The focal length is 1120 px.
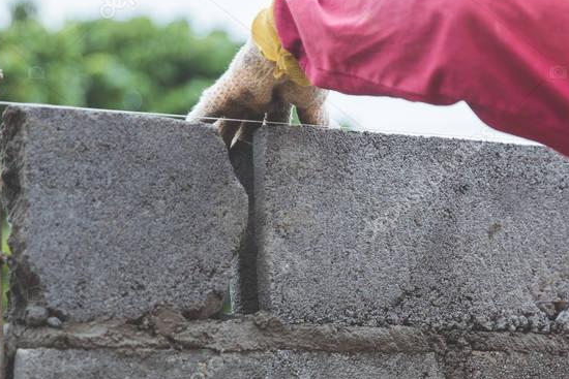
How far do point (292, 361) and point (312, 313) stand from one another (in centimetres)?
12

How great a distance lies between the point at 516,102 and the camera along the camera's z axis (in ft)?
5.89

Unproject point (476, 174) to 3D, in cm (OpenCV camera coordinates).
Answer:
(45, -4, 259)

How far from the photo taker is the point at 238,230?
2.36 m

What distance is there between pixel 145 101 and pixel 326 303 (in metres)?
18.1

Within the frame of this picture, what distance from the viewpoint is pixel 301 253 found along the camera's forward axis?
94.5 inches

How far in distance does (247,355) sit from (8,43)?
17.0 m

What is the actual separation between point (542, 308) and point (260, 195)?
28.9 inches

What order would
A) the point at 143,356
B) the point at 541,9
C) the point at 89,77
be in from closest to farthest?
the point at 541,9, the point at 143,356, the point at 89,77

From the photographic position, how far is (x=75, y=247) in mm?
2229

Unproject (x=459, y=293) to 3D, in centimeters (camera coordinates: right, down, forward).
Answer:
(40, 24, 252)

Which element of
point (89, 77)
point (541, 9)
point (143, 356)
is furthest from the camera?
point (89, 77)

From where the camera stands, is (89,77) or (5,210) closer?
(5,210)

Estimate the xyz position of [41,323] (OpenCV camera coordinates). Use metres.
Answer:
(-0.47, 0.26, 2.20)

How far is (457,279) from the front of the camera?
8.27 feet

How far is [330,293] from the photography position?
241cm

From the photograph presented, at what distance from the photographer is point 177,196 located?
7.59 feet

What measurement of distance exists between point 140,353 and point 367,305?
0.51 meters

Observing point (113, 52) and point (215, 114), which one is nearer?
point (215, 114)

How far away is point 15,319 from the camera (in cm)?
223

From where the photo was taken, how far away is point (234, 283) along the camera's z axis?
2.52 meters

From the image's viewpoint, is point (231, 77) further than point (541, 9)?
Yes

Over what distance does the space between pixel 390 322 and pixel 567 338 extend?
47cm
